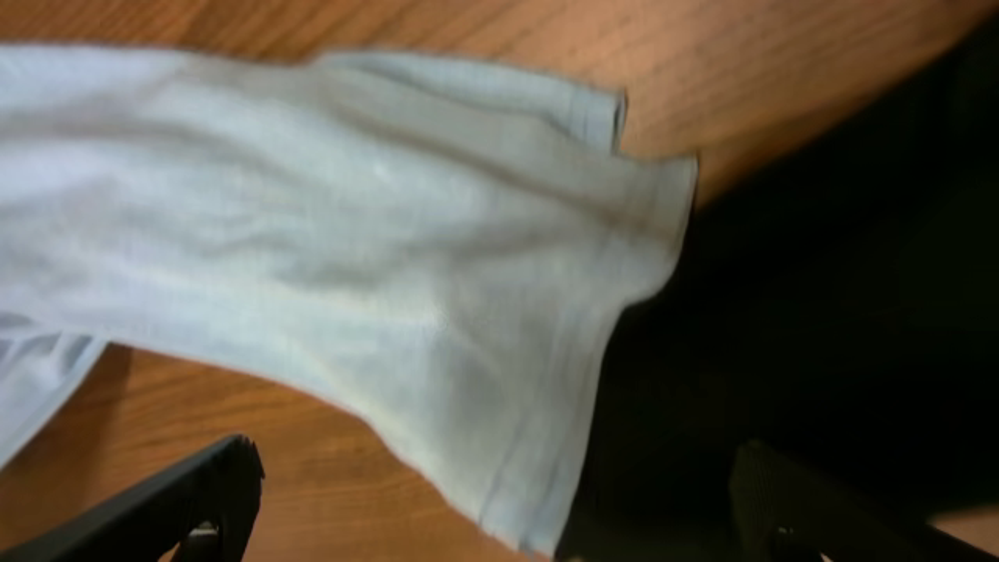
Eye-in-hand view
Query: what's the forward distance to the dark fabric at pixel (809,344) from the fingertips along the approach axis
A. 9.3 cm
B. 17.1 cm
C. 2.8 cm
D. 5.1 cm
Result: D.
Query: Which way is the dark fabric at pixel (809,344) from the fingertips, left or right, and how far?
A. right: 8.9 cm
B. left: 8.9 cm
Result: A.
